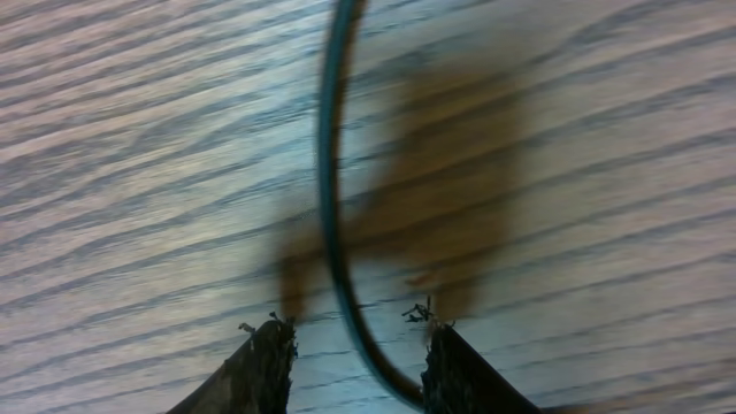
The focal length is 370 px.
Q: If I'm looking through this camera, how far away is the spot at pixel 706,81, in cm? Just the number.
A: 7.9
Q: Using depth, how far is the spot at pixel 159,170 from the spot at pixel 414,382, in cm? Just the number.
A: 9.0
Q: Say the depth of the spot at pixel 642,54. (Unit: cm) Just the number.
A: 7.9
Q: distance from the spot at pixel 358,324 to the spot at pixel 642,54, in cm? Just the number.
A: 9.2
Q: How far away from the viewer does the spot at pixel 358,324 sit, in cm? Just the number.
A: 10.2
